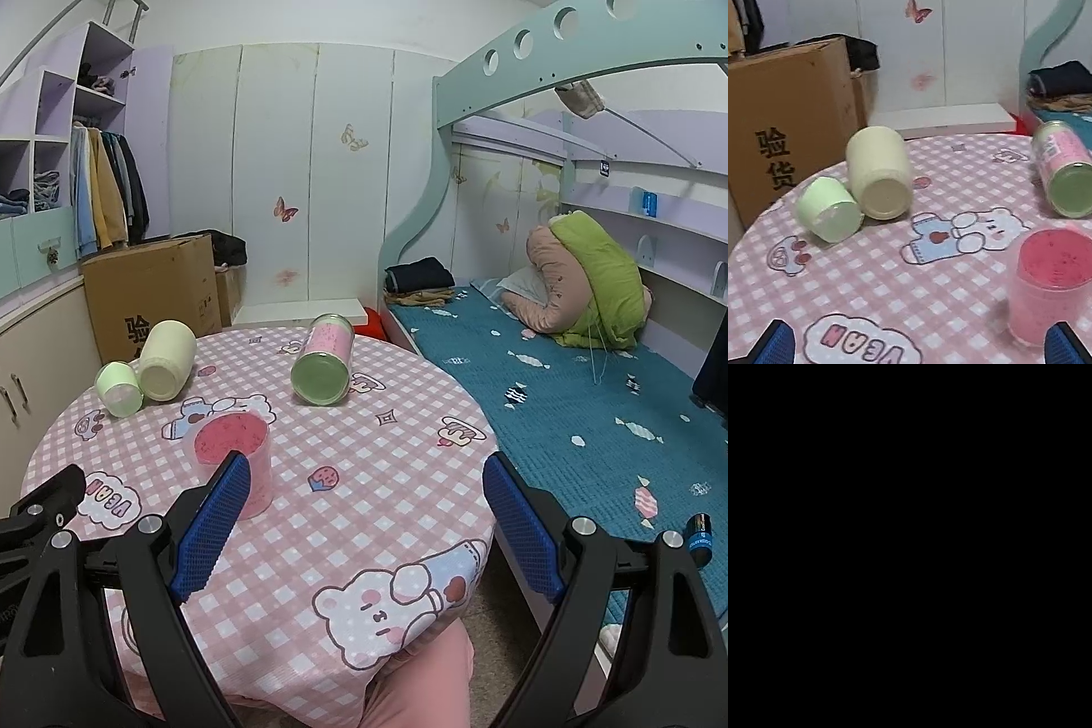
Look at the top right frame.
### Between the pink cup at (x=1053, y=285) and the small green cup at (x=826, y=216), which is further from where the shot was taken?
small green cup

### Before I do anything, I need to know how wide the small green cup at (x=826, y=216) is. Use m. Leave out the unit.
0.071

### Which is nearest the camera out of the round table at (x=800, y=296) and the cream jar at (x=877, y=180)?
round table

